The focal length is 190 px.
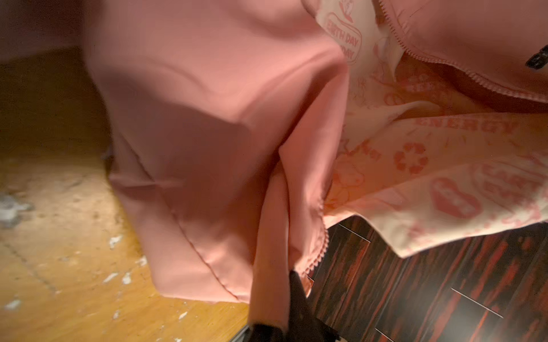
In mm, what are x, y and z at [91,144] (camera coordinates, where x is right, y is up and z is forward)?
(-75, 11, 76)

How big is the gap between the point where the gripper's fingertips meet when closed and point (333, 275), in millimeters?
664

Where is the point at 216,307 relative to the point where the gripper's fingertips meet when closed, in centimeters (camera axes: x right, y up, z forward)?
(-7.5, -9.2, 12.6)

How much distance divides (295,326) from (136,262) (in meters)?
0.105

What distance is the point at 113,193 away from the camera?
3.54 inches

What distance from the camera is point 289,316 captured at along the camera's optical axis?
6.9cm

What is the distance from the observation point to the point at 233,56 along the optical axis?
0.254ft

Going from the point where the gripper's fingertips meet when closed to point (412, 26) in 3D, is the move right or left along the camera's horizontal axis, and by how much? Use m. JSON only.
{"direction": "right", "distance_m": 0.109}

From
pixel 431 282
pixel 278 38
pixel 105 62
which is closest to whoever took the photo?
pixel 105 62

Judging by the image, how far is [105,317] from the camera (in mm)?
112

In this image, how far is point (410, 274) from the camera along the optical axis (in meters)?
0.577

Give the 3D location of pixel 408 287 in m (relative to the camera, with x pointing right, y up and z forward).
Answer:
(0.375, -0.316, 0.577)

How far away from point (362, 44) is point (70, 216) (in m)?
0.216

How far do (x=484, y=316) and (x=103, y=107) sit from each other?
2.704 ft

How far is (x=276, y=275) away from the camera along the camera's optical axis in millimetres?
76

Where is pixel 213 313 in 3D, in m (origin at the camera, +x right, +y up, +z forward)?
(-0.080, -0.149, 0.220)

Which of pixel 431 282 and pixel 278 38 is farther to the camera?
pixel 431 282

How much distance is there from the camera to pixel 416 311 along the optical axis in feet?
1.851

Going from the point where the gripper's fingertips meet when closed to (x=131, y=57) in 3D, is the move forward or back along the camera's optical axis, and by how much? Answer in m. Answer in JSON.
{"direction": "back", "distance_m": 0.030}

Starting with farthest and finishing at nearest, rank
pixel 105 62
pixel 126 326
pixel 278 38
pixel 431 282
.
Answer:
pixel 431 282 > pixel 126 326 > pixel 278 38 > pixel 105 62

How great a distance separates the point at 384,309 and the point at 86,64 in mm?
783

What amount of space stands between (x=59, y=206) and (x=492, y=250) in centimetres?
79.3

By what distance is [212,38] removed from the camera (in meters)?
0.071

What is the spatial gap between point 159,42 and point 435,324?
2.637ft

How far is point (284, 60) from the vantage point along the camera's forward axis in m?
0.091

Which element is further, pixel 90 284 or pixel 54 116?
pixel 90 284

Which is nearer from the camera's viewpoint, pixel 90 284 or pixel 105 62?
pixel 105 62
